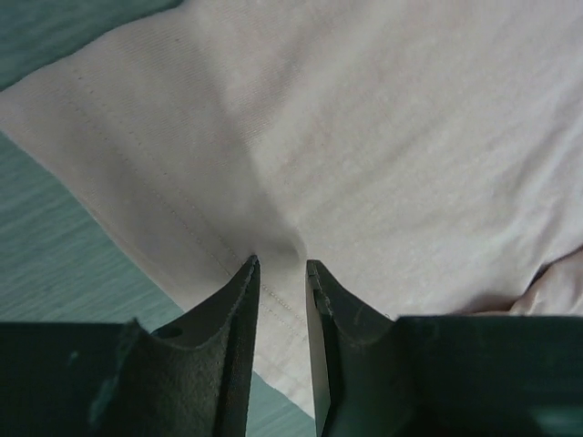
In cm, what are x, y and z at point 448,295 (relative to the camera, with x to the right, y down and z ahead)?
(8.7, 4.2, 19.8)

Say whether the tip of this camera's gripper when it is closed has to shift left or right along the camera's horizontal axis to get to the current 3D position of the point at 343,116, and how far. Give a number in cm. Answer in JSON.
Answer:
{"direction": "right", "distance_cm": 2.2}

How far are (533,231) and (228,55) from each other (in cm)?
18.0

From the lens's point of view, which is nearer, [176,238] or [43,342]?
[43,342]

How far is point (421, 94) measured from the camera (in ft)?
0.451

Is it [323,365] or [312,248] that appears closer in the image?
[323,365]

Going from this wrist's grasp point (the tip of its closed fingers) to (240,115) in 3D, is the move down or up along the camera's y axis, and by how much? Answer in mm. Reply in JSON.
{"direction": "up", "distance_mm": 53}

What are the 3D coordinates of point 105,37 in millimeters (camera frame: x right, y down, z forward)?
(-52, -50, 98)

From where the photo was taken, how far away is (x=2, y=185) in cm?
10.7

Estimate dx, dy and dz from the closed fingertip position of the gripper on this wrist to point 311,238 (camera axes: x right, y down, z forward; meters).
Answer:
(0.012, -0.011, 0.003)

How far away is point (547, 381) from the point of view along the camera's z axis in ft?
0.102

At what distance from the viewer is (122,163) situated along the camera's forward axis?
114mm

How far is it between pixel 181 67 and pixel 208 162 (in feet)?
0.101

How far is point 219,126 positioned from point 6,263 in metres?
0.084

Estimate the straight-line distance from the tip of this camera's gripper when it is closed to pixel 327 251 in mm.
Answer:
22

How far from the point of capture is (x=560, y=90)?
159mm

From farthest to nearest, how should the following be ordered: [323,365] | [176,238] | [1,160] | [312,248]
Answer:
1. [312,248]
2. [176,238]
3. [1,160]
4. [323,365]

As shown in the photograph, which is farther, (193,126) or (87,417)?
(193,126)

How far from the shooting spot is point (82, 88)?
101mm

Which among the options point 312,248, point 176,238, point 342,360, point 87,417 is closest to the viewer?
point 87,417

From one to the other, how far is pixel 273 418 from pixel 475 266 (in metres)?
0.142

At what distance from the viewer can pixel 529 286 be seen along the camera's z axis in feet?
0.681

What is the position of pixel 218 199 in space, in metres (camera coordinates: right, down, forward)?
(-0.027, -0.008, 0.130)

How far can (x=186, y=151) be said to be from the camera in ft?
0.388

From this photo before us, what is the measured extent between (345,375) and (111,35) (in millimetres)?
104

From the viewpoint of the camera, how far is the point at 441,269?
7.39 inches

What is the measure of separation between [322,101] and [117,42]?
0.066 m
